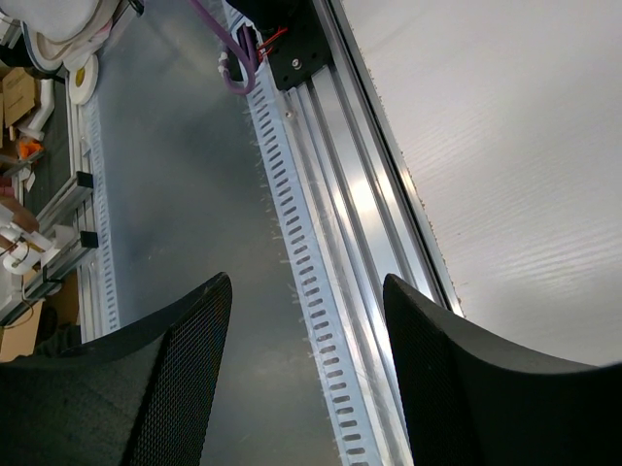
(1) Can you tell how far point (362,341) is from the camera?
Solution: About 33.0 cm from the camera.
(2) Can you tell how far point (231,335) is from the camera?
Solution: About 42.4 cm from the camera.
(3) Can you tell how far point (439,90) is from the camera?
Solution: About 31.6 cm from the camera.
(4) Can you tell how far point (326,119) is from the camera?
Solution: About 38.2 cm from the camera.
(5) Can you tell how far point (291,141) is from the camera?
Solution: About 40.6 cm from the camera.
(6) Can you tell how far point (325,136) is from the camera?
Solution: About 38.2 cm from the camera.
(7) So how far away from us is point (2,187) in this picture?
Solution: Approximately 324.8 cm.
